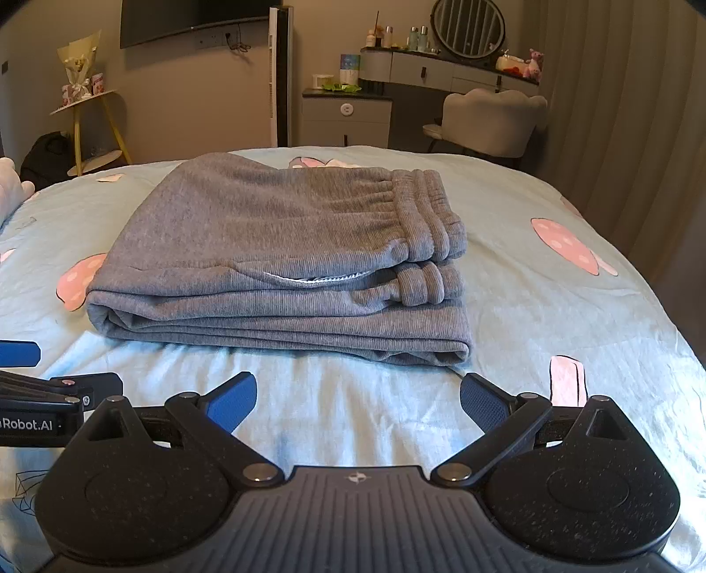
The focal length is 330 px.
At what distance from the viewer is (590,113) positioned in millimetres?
915

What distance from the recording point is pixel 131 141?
5.066ft

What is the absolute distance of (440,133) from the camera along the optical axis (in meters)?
1.313

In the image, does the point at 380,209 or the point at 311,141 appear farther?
the point at 311,141

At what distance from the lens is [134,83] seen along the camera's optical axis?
4.362 feet

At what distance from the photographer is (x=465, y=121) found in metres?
1.159

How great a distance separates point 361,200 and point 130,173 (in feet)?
1.690

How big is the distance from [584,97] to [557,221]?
40.75 inches

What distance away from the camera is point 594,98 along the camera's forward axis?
865 mm

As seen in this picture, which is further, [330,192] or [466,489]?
[330,192]

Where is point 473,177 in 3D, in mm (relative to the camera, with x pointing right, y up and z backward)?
(203, 221, -540)

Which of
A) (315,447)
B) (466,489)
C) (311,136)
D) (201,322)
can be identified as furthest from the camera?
(311,136)

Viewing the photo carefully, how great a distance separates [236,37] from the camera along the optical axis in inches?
51.10

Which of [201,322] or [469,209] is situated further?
[469,209]

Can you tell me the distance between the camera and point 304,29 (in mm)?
1265

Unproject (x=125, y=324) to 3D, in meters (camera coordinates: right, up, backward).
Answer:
(-0.191, -0.019, -0.220)

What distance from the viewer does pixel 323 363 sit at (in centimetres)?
23.5

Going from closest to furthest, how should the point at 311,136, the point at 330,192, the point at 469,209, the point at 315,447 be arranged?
1. the point at 315,447
2. the point at 330,192
3. the point at 469,209
4. the point at 311,136

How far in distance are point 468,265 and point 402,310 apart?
0.127 meters

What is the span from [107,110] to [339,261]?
86.18 inches

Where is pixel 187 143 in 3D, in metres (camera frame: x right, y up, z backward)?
(-1.047, 0.959, -1.637)

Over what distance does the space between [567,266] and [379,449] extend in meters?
0.324

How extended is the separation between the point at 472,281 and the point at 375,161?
13.35 inches
